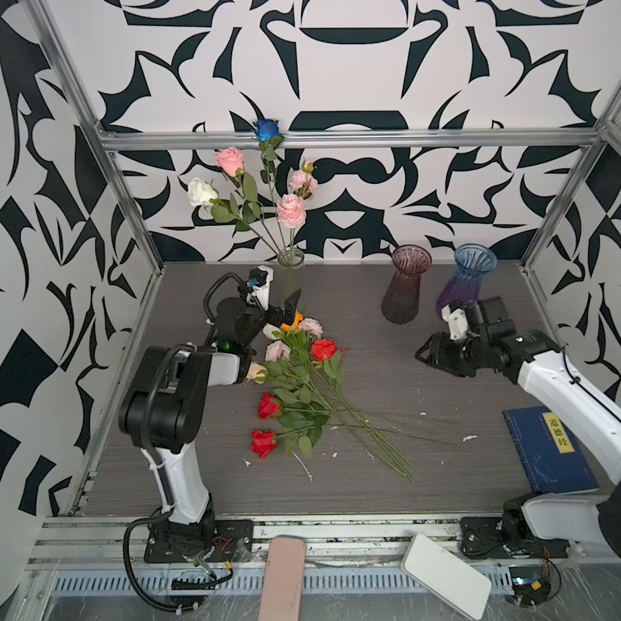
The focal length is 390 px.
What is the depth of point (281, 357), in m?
0.98
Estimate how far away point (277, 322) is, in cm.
88.3
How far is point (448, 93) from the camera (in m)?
0.90
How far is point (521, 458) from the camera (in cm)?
85.4
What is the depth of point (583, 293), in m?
1.02
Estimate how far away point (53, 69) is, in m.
0.82
